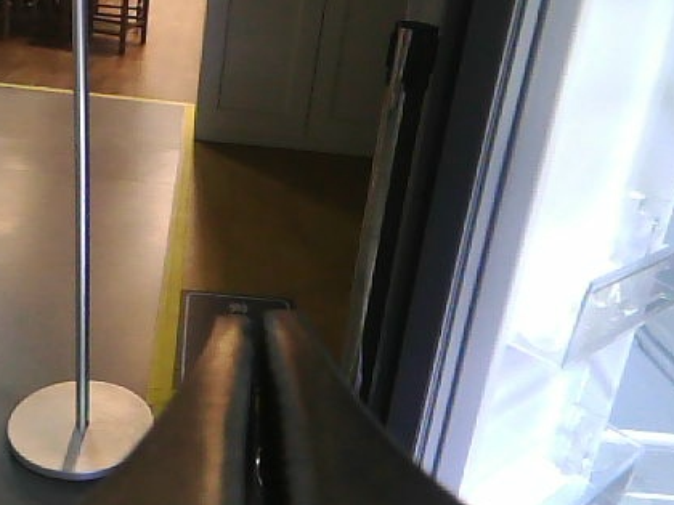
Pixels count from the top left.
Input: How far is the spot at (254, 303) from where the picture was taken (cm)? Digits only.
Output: 212.4
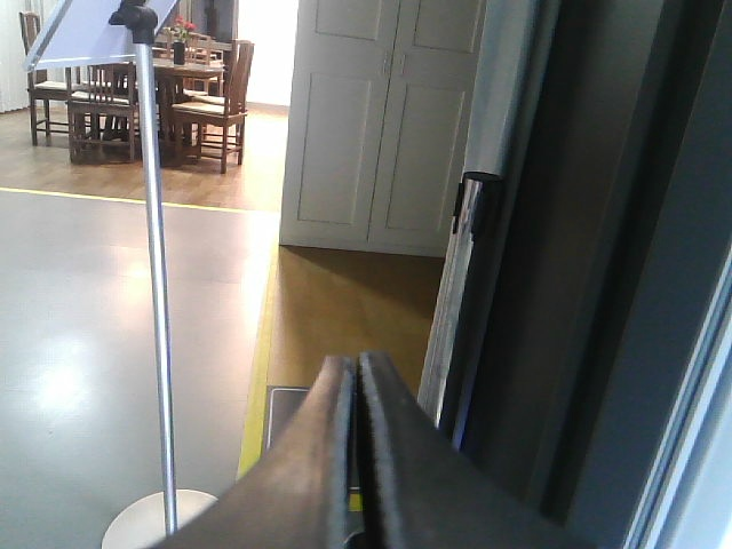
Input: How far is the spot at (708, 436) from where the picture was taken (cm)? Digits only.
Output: 30.0
